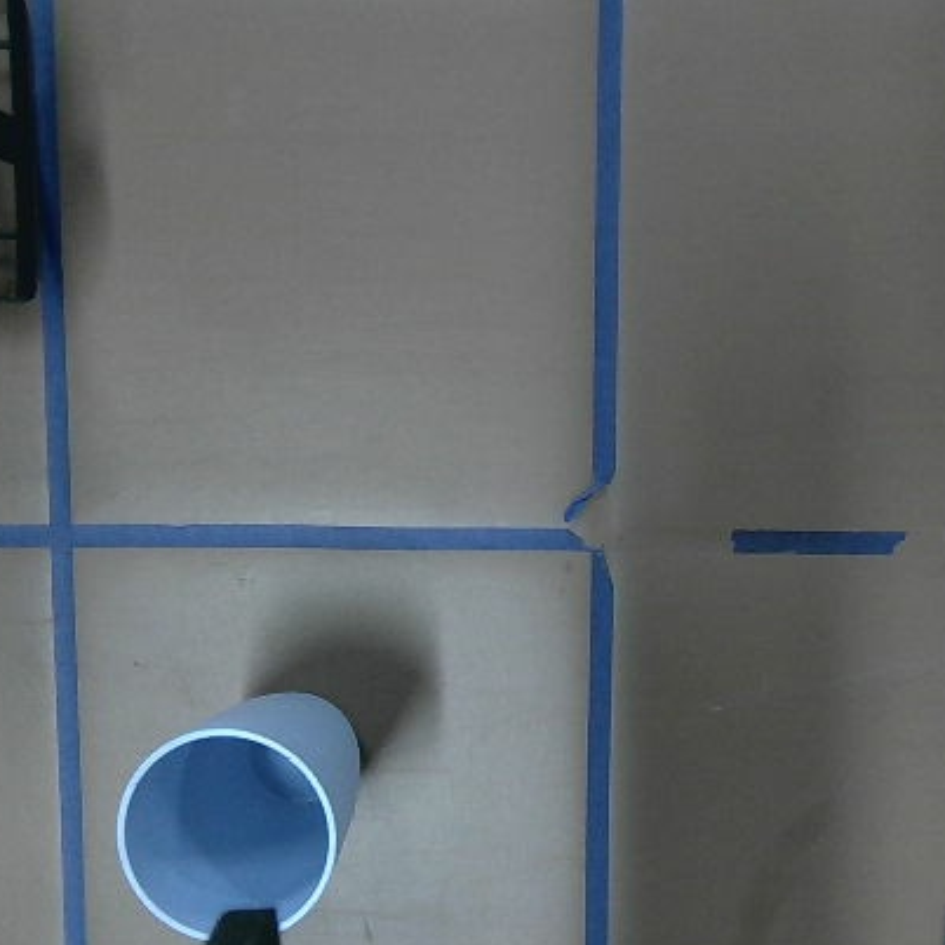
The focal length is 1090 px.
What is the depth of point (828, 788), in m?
0.481
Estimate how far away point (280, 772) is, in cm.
48.9
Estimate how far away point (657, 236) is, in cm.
46.0
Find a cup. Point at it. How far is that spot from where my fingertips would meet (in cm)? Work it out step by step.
Where the fingertips would meet: pixel (619, 916), depth ≈ 16.0 cm
Cup: pixel (233, 816), depth ≈ 46.2 cm
Forward = object depth - fingertip depth = 46.2 - 16.0 = 30.2 cm
Right of the fingertips ≈ -14.1 cm
Down from the fingertips ≈ 6.7 cm
Total distance = √(forward² + right² + down²) = √(30.2² + (-14.1)² + 6.7²) = 34.0 cm
